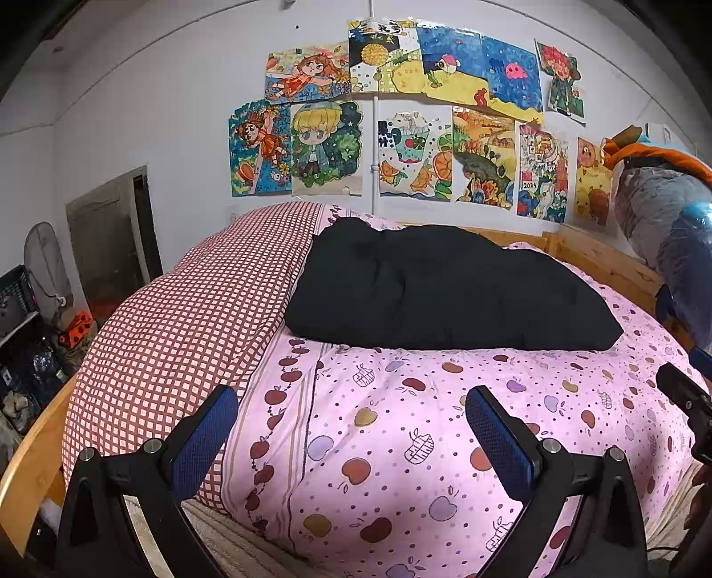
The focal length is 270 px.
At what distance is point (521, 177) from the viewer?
815 millimetres

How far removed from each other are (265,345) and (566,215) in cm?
123.3

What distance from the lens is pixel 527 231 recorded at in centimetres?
91.0

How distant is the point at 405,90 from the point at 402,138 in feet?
0.615

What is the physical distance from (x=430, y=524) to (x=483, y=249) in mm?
401

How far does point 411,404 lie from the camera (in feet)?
0.672

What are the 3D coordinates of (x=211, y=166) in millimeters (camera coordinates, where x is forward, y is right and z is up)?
(886, -560, 575)

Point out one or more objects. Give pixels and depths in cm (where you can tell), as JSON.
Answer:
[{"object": "fan", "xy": [44, 266]}, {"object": "red-checked cover", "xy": [191, 320], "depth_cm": 28.6}, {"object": "large black garment", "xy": [445, 289], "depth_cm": 32.0}, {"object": "pink quilt", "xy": [400, 435], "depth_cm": 18.4}]

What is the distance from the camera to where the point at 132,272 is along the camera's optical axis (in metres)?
1.040

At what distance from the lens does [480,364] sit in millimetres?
255

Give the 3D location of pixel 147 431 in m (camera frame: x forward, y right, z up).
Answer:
(0.175, -0.180, -0.107)

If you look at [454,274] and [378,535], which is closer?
[378,535]

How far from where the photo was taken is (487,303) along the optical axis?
311 mm

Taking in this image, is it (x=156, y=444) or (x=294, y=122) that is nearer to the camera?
(x=156, y=444)

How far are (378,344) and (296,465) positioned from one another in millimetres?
171

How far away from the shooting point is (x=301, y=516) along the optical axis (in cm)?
15.0

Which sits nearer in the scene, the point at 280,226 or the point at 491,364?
the point at 491,364

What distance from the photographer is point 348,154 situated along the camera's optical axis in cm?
84.9
